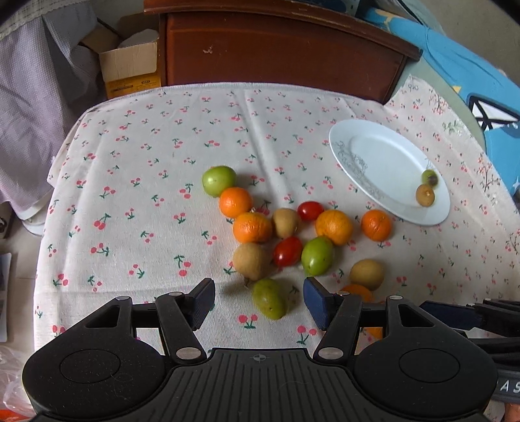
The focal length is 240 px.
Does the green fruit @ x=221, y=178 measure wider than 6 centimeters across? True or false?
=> false
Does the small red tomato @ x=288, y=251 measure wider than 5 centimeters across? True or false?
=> false
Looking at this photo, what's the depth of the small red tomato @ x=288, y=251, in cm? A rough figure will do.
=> roughly 19 centimeters
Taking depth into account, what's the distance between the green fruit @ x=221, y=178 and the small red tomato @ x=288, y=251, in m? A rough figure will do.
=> roughly 0.09 meters
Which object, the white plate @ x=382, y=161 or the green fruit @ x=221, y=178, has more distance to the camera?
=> the white plate
